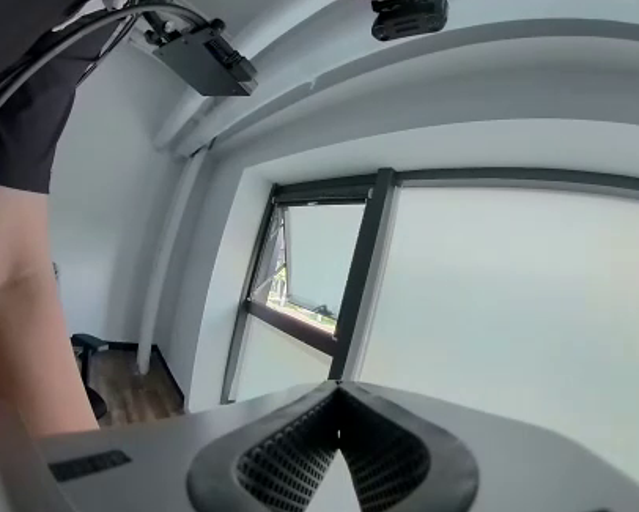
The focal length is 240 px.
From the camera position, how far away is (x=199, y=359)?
4.737ft

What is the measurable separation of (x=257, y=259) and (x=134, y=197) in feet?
4.500

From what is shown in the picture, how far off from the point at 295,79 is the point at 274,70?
10.4 cm

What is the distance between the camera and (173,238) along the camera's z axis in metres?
1.809

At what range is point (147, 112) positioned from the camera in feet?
5.830

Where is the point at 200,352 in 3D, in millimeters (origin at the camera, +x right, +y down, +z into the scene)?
(-794, 631, 1445)

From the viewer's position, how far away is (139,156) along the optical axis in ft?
5.970

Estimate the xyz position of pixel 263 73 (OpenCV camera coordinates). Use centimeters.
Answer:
(-25.7, -80.3, 90.0)

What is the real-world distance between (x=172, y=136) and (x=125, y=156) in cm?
57.6

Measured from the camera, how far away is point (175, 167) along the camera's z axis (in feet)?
6.705

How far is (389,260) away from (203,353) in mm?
1329

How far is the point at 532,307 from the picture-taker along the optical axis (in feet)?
2.078

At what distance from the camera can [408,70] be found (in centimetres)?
71.7

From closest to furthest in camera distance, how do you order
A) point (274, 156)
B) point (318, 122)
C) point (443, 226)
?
point (443, 226) < point (318, 122) < point (274, 156)

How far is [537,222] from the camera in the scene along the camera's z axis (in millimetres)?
672

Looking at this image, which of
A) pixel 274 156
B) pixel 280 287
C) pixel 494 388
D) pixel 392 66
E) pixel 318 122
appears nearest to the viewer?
pixel 494 388

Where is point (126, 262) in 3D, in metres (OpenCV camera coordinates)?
(-1.759, 0.052, 1.875)

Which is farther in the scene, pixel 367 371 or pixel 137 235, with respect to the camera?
pixel 137 235

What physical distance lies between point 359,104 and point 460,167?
0.504 m

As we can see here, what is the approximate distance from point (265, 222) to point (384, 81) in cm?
115.6

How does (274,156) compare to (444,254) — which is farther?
(274,156)

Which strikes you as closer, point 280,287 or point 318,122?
point 318,122

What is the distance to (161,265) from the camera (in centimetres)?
176.6
